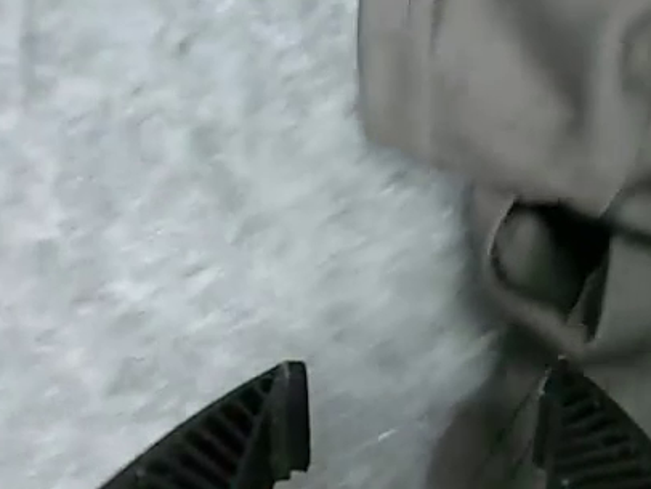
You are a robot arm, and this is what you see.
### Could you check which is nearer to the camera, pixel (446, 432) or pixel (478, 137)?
pixel (478, 137)

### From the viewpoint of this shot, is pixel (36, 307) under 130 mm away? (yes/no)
no

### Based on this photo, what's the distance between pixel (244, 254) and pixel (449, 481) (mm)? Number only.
91

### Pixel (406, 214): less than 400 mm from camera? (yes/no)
yes

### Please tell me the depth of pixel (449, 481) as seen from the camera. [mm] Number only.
209

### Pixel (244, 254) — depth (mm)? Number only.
182

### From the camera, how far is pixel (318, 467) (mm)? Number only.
204

